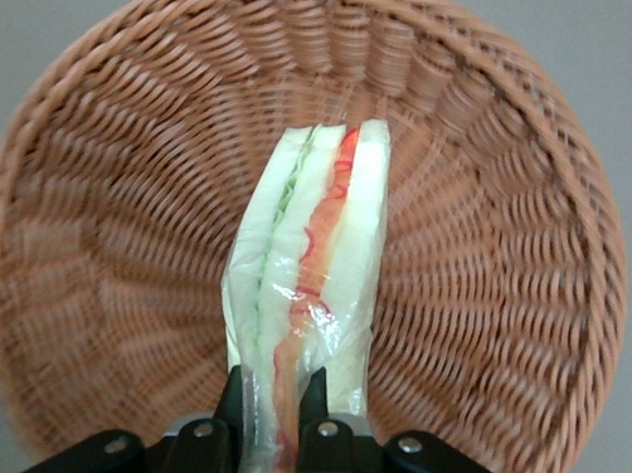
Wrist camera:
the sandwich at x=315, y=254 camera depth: 16.2 cm
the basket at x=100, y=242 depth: 26.1 cm
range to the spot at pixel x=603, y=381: 21.1 cm
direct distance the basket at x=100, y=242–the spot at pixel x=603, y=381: 25.3 cm
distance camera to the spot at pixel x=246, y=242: 16.8 cm
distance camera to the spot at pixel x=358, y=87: 24.2 cm
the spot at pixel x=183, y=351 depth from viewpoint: 26.7 cm
